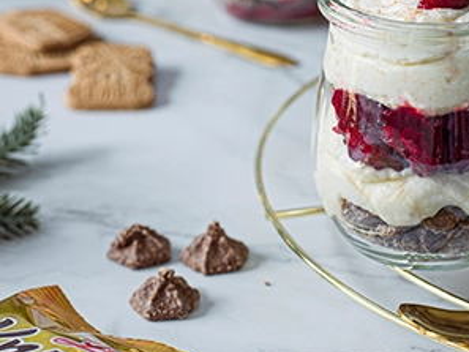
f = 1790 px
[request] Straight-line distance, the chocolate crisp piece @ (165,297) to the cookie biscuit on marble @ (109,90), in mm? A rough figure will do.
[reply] 186 mm
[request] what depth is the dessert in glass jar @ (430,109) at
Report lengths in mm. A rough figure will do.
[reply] 575 mm
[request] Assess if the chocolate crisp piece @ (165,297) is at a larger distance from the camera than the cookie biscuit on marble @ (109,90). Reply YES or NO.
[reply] NO
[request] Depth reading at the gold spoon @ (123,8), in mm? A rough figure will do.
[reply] 898 mm
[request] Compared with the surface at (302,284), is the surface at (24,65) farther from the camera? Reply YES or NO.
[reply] YES
